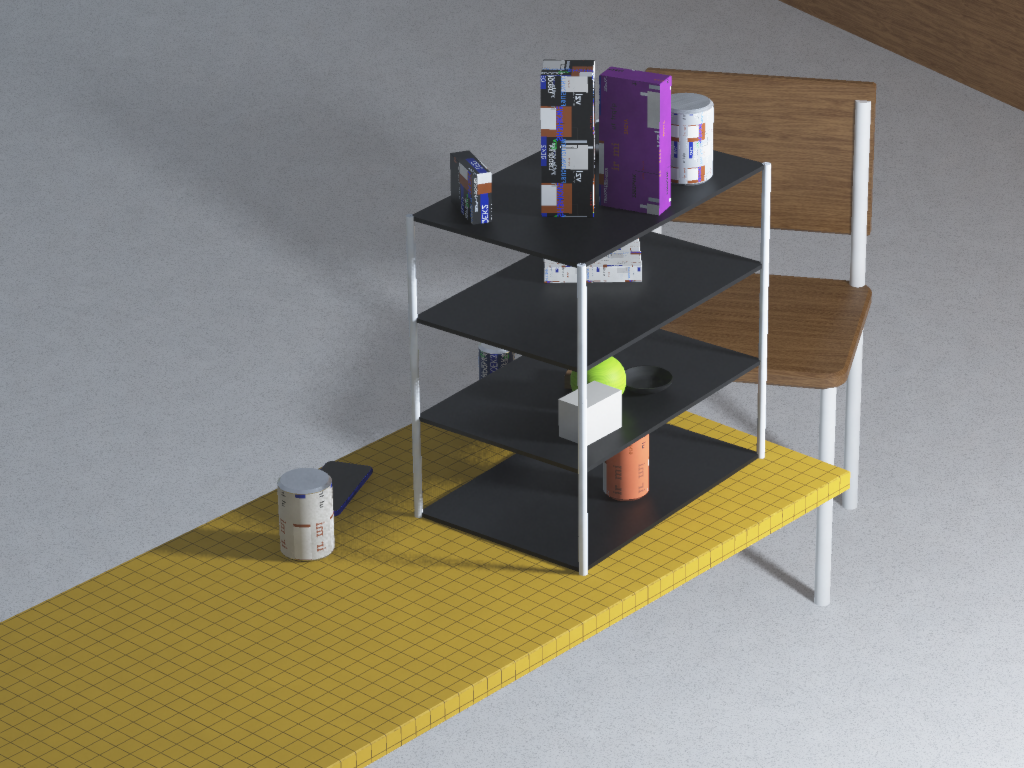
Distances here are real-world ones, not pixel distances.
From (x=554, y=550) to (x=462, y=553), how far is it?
0.413ft

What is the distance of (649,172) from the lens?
4.44m

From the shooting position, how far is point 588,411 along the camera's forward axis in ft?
14.73

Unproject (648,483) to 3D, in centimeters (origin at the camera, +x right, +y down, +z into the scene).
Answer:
(19.1, 14.0, 469.5)

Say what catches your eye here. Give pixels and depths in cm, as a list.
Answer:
- can (306, 514): 451.3 cm

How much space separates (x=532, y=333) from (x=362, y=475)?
0.42 metres

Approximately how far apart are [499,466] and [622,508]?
0.714 feet

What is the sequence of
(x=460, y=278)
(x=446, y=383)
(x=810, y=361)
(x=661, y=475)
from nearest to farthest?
(x=661, y=475) → (x=810, y=361) → (x=446, y=383) → (x=460, y=278)

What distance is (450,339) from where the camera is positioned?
23.163 ft

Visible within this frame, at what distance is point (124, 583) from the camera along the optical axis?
4.50 meters

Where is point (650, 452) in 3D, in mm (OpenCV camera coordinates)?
(199, 99, 4819)

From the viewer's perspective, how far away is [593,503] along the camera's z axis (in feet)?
15.35

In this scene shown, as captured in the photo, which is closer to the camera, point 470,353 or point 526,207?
point 526,207

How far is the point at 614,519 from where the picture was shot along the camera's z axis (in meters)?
4.63

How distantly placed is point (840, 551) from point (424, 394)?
1047mm

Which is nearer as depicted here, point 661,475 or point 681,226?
point 661,475

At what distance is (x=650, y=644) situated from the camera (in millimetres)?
5890

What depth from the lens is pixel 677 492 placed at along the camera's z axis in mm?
4705
